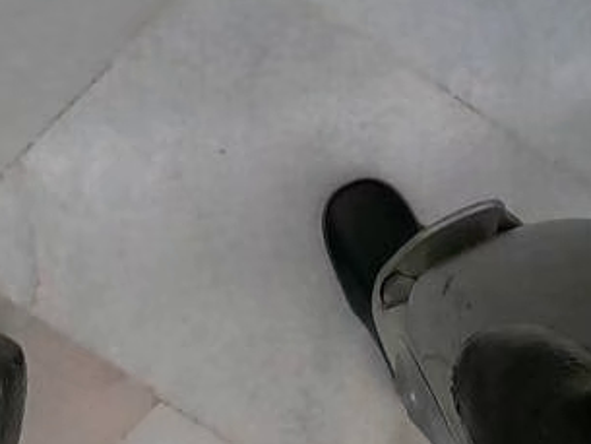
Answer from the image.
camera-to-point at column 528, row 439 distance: 9 cm
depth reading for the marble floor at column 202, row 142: 62 cm
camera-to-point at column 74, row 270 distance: 62 cm
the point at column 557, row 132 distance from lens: 62 cm
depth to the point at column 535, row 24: 62 cm
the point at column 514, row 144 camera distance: 62 cm
